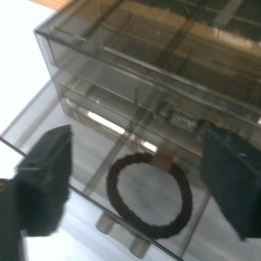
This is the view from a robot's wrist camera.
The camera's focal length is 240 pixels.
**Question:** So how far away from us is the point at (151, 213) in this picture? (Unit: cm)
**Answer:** 20 centimetres or so.

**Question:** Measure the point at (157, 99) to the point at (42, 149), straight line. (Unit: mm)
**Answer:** It's about 89 millimetres.

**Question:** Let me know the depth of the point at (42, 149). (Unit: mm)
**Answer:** I'd say 80 millimetres.

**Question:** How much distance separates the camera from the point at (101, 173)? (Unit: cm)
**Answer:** Roughly 22 centimetres from the viewpoint.

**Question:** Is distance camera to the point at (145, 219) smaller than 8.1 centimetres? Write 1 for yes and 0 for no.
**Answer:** 0

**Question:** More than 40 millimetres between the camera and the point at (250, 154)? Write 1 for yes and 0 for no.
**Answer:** 1

